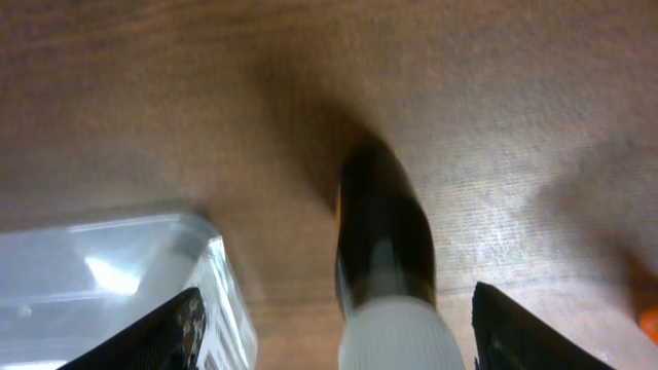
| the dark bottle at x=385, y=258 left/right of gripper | right |
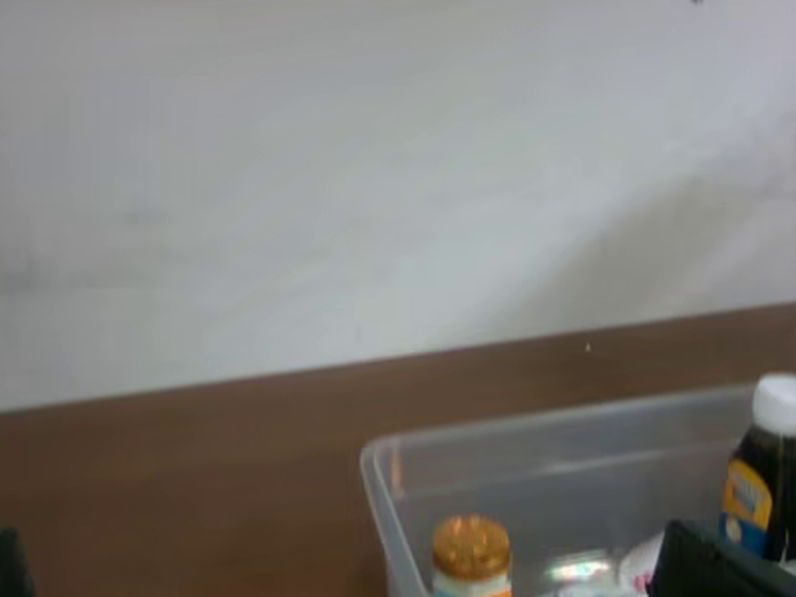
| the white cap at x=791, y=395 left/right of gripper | right |
